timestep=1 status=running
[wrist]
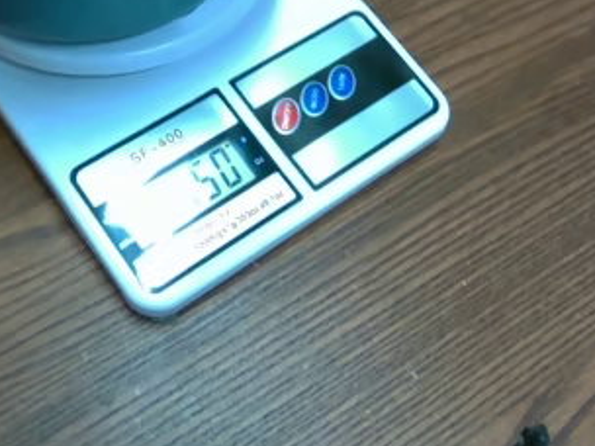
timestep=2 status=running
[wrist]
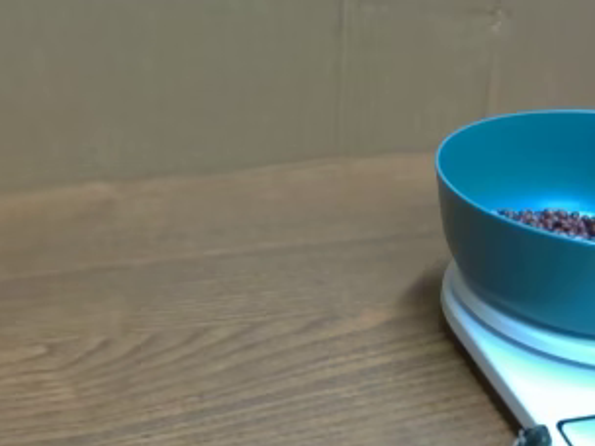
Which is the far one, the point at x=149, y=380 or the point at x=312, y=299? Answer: the point at x=312, y=299
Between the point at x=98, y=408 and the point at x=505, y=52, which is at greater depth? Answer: the point at x=505, y=52
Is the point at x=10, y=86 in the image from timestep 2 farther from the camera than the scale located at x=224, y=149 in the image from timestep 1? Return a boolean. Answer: true
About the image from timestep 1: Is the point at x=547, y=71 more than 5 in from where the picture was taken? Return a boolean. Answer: true
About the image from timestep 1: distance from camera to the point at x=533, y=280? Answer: approximately 10.2 in
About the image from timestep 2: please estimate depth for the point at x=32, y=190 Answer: approximately 22.8 in
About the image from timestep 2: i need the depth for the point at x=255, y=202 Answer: approximately 21.7 in
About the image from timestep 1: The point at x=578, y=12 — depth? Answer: approximately 12.8 in
